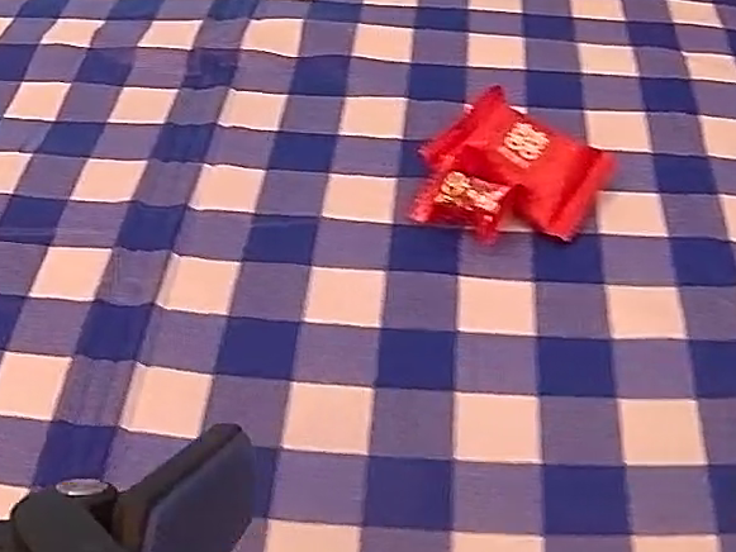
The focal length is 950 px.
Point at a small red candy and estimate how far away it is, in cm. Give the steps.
Location: (558, 177)
Opposite edges: (456, 121), (592, 202)
Apparent span = √((592 - 456)² + (202 - 121)²) = 158 px
Real span ≈ 6.5 cm
Distance = focal length · real span / apparent span = 950 · 6.5 / 158 = 39.1 cm
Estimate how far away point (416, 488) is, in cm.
29.1
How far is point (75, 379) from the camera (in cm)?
30.6
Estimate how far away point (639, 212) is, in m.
0.397
